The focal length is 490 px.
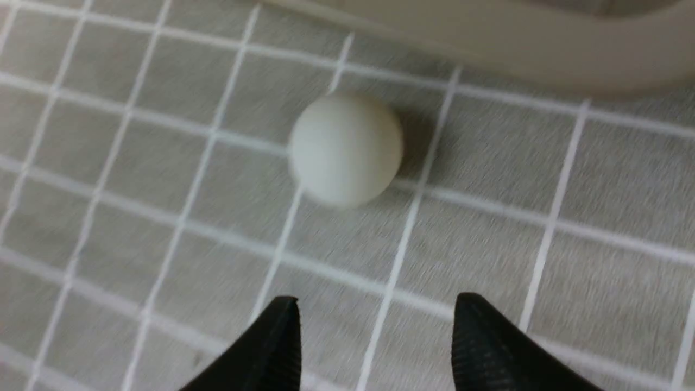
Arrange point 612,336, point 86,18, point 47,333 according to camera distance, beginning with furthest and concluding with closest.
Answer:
point 86,18, point 47,333, point 612,336

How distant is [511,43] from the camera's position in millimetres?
97

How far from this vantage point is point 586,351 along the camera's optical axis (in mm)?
165

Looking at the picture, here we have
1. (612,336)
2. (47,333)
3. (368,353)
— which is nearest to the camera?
(612,336)

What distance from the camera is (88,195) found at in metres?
0.233

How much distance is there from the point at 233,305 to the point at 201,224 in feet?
0.127

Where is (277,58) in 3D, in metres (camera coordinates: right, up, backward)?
(-0.036, 0.064, -0.218)

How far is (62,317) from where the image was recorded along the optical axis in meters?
0.225

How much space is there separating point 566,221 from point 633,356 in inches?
1.90

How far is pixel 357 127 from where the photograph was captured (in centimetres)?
16.5

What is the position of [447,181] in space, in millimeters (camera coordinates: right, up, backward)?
(34, 9, -188)

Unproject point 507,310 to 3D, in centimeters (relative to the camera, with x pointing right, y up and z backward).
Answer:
(5.3, -3.8, -17.4)

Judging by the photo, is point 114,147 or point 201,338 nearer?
point 201,338

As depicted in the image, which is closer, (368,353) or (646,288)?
(646,288)

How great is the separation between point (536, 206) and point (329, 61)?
0.341 feet

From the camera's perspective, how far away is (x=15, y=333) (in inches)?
9.07

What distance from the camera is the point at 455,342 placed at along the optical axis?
113 mm

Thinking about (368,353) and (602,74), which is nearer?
(602,74)

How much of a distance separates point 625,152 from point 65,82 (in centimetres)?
25.7

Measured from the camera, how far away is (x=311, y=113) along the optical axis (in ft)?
0.557

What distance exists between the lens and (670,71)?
0.291 ft

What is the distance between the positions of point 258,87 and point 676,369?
18.9 centimetres

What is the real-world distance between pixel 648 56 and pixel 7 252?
0.274 meters
